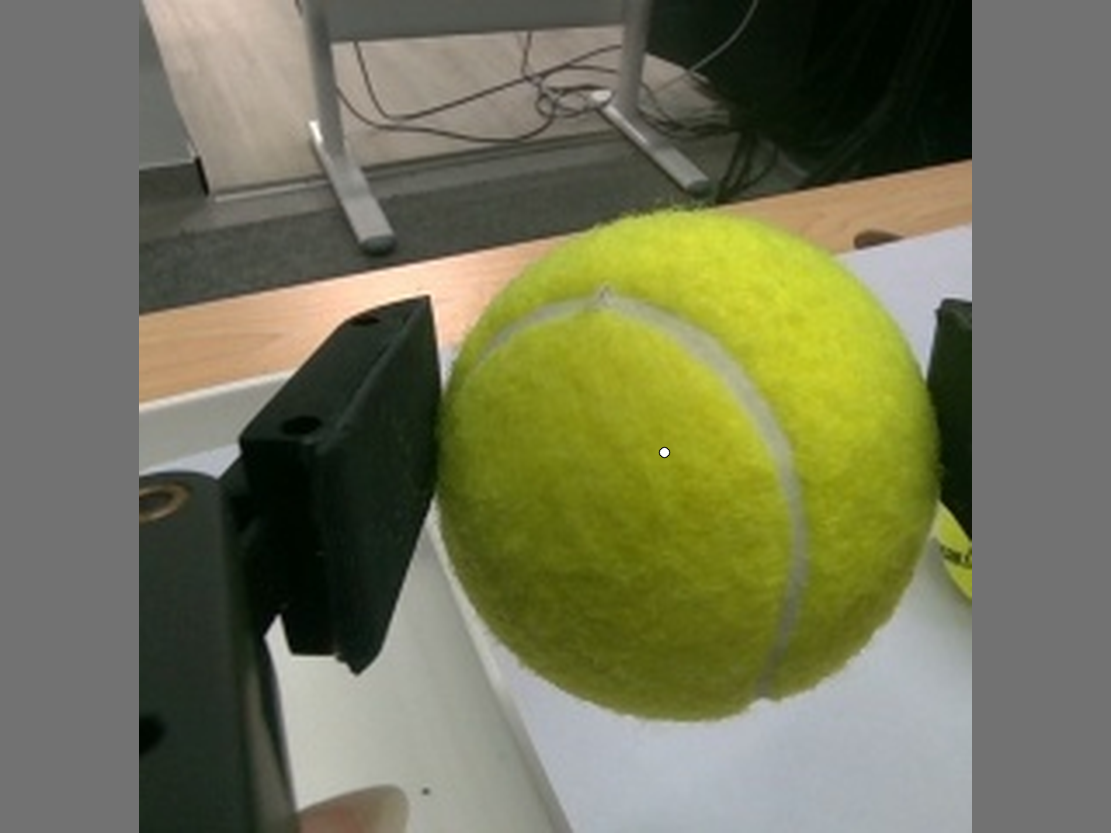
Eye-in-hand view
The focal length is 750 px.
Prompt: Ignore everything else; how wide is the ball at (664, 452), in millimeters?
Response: 67 millimetres.

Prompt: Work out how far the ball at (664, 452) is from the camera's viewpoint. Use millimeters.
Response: 83 millimetres.

